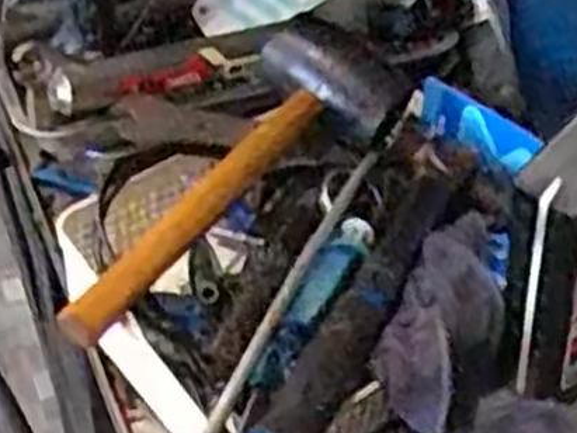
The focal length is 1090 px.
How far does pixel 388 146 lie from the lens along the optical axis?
826 mm

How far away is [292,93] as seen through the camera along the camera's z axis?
0.83 meters

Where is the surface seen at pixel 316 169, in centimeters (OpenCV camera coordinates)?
(2.1, -3.5, 82.2)

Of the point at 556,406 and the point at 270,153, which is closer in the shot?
the point at 556,406

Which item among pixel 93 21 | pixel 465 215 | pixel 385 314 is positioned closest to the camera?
pixel 385 314

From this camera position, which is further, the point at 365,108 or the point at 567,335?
the point at 365,108

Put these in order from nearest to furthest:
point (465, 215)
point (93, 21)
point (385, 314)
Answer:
point (385, 314) → point (465, 215) → point (93, 21)

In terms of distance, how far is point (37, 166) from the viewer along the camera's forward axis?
981 millimetres

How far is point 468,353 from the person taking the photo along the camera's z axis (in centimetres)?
76.0

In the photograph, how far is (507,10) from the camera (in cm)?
95.5

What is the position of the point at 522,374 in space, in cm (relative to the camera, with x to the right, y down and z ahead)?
(15.7, 10.6, 73.4)

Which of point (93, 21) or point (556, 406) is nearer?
point (556, 406)

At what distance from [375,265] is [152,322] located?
0.503 ft

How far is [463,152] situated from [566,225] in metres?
0.20

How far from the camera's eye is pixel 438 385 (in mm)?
642

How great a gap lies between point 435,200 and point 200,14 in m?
0.32

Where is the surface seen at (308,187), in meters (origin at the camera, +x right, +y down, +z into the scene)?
(0.015, -0.022, 0.830)

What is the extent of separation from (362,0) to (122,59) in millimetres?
230

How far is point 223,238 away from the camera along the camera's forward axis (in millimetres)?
849

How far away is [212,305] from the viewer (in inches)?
28.80

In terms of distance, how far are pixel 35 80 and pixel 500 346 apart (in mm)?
386

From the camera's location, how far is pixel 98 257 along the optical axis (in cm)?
73.2

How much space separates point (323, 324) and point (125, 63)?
0.30m
